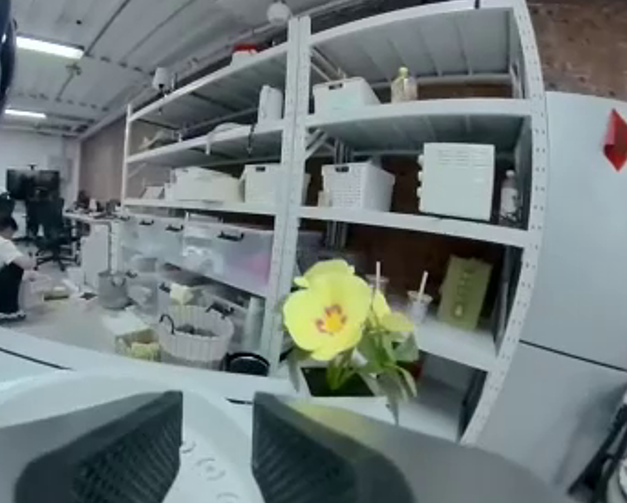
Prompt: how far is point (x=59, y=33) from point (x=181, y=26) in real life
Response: ~1.35 m.

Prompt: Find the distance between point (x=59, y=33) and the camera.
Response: ~1.61 m.

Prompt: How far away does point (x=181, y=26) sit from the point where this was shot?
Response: ~2.11 m.

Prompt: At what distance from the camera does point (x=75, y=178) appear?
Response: ~4.36 m.

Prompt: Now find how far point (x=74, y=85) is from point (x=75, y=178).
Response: ~2.51 m.

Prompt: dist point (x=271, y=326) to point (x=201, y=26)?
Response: ~2.87 m.

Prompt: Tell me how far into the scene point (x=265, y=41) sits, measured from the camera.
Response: ~2.04 m.

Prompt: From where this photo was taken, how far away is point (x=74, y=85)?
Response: ~2.70 m.

